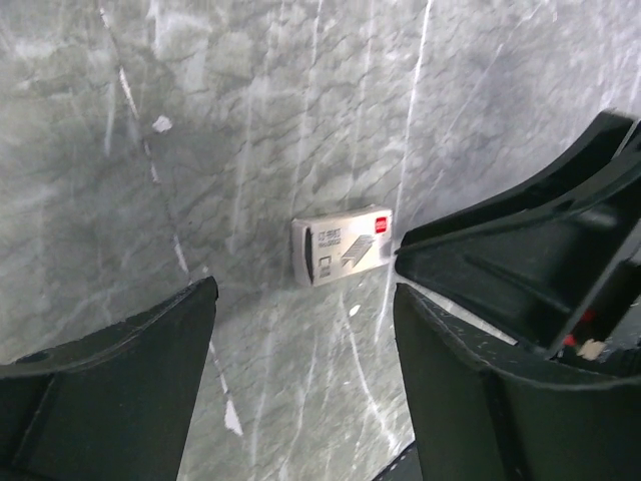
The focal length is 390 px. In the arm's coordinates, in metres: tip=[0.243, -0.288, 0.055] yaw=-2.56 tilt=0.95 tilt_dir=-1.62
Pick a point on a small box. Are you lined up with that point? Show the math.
Small box: at (337, 246)
Spot straight below the gripper: (247, 268)
Error right in the picture ≈ 0.040 m
Error up in the picture ≈ 0.010 m
Picture right, in the arm's axes = (cos(yaw), sin(yaw)) = (cos(-2.56), sin(-2.56)) = (-0.836, -0.549)
Picture up, in the arm's axes = (-sin(yaw), cos(yaw)) = (0.549, -0.836)
Move = error right × picture right + error up × picture up = 0.040 × (-0.836, -0.549) + 0.010 × (0.549, -0.836) = (-0.028, -0.030) m
Target = tip + move = (0.243, -0.288) + (-0.028, -0.030) = (0.215, -0.318) m
Distance to move = √((-0.028)² + (-0.030)²) = 0.041 m
Lined up (within 0.02 m)? 0.041 ≥ 0.02, so no
